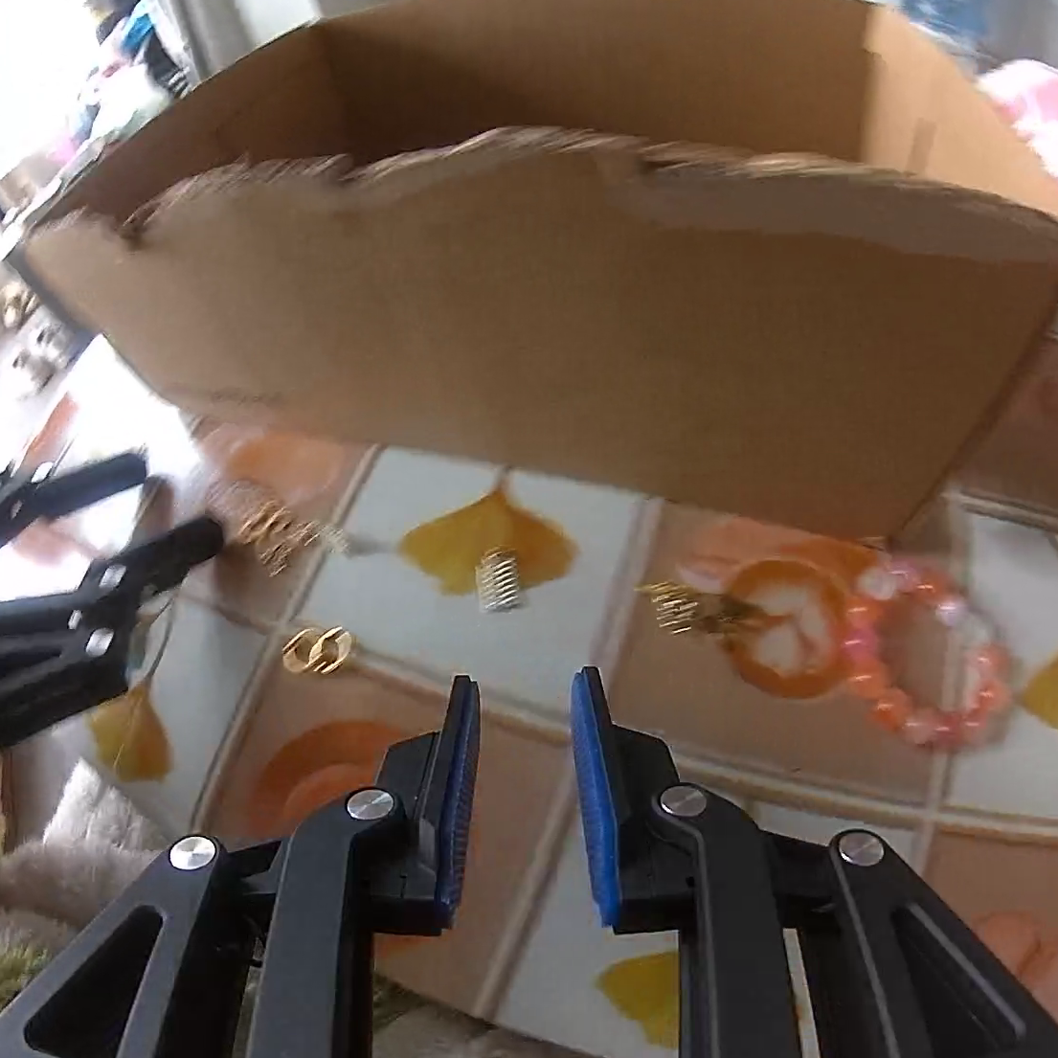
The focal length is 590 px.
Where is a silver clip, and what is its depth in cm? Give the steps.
Location: (500, 577)
Opposite edges: (498, 551), (498, 610)
Size in the image = 610 − 551 = 59 px
True size ≈ 1.8 cm
Distance from the camera = focal length × true size / size in the image = 590 × 1.8 / 59 = 18.0 cm
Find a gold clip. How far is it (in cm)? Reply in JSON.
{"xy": [685, 608], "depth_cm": 15.5}
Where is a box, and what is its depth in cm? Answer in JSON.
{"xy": [574, 319], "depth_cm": 11.5}
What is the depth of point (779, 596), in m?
0.151
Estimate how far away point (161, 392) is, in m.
0.214
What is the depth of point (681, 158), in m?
0.074
